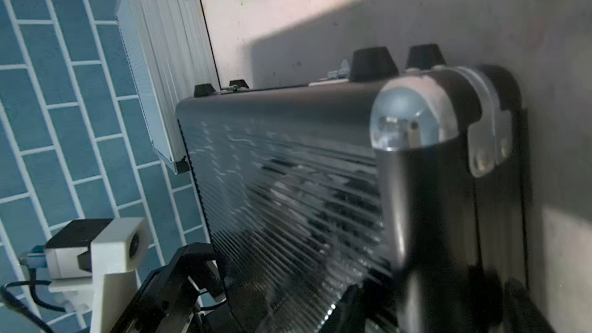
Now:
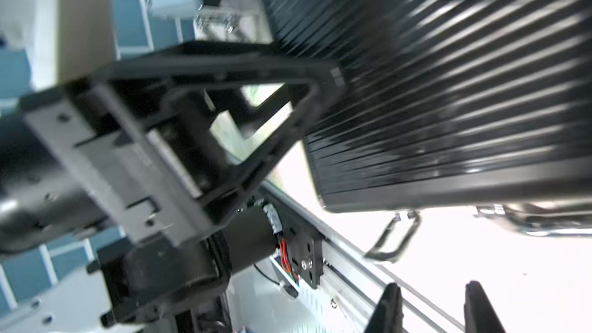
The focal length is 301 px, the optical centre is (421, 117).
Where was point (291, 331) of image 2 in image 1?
out of view
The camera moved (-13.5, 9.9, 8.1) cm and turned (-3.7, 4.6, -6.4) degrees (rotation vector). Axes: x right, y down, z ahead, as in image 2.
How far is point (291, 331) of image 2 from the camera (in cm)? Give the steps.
Same point in image 1: out of view, so can't triangulate
Estimated depth ≈ 42.5 cm
